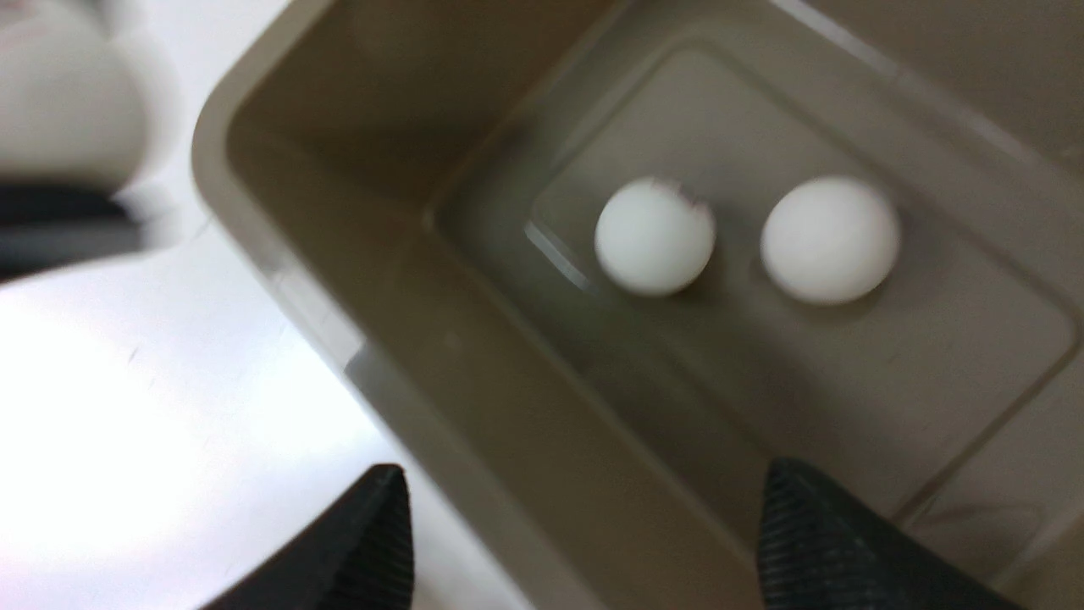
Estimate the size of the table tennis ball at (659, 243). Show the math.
Real size ≈ 3.9 cm
Edges: (606, 206), (700, 272)
Size in pixels = √((700 − 606)² + (272 − 206)²) = 115 px
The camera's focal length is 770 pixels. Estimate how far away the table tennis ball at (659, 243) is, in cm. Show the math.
Distance = focal length × real size ÷ size in pixels = 770 × 3.9 ÷ 115 = 26.1 cm
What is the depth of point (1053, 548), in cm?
22.7
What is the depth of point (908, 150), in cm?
26.8
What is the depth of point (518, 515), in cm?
19.0
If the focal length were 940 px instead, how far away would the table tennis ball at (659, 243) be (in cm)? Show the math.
Distance = focal length × real size ÷ size in pixels = 940 × 3.9 ÷ 115 = 31.9 cm
